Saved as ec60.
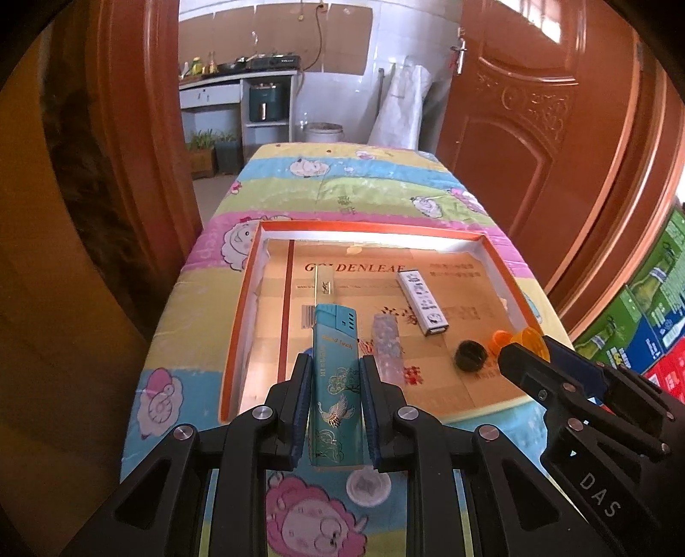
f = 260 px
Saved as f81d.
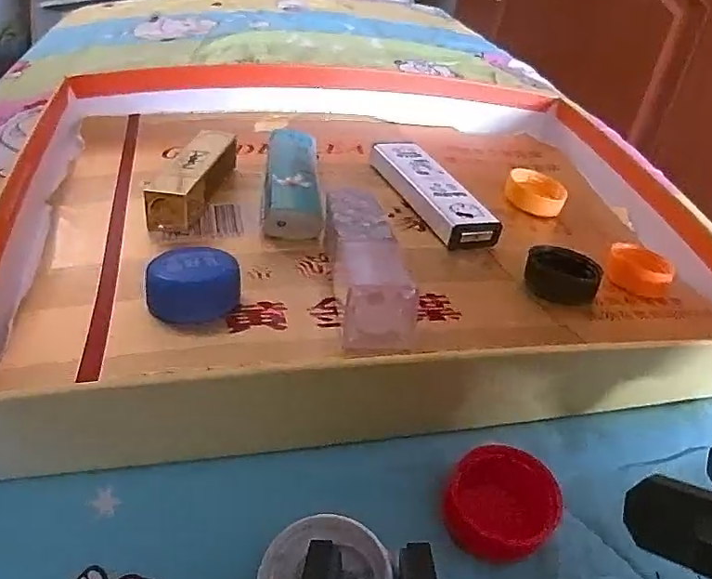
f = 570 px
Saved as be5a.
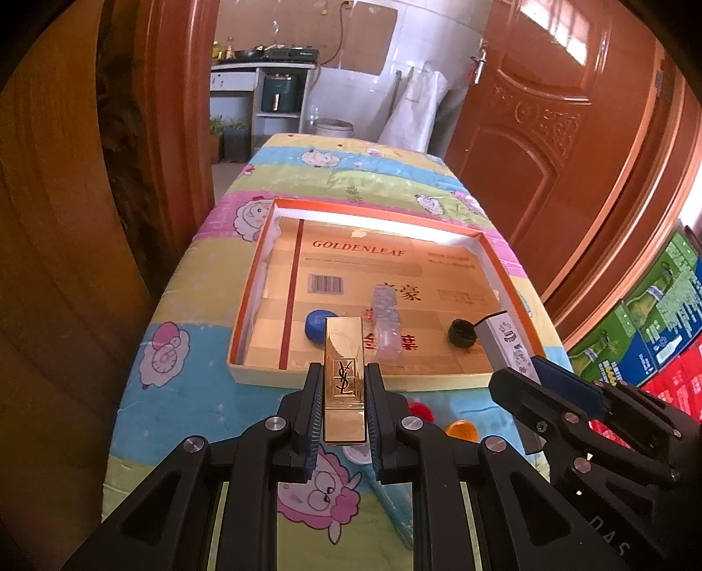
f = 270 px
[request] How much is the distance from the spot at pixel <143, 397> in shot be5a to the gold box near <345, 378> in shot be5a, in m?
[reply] 0.178
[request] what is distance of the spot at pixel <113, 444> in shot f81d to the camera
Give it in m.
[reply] 0.127
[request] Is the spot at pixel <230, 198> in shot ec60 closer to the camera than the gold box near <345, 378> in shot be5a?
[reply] No.
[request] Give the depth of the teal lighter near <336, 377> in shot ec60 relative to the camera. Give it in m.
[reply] 0.116
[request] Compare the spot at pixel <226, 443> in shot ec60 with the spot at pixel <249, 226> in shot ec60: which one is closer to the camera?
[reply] spot at pixel <226, 443> in shot ec60
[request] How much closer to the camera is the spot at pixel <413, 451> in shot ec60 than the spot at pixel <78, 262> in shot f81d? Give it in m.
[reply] 0.129
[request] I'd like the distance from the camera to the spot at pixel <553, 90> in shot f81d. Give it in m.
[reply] 0.492
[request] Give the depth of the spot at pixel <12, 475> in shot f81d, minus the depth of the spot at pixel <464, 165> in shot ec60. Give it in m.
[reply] -0.763
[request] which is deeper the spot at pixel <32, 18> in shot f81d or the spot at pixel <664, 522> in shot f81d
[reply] spot at pixel <32, 18> in shot f81d
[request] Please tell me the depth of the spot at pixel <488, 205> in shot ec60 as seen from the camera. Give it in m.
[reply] 0.795
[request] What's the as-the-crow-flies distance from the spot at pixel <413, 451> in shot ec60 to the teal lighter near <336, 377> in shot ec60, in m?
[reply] 0.056
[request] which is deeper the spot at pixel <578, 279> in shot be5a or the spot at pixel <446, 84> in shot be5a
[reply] spot at pixel <446, 84> in shot be5a
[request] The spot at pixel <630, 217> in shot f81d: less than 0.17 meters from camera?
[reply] No.
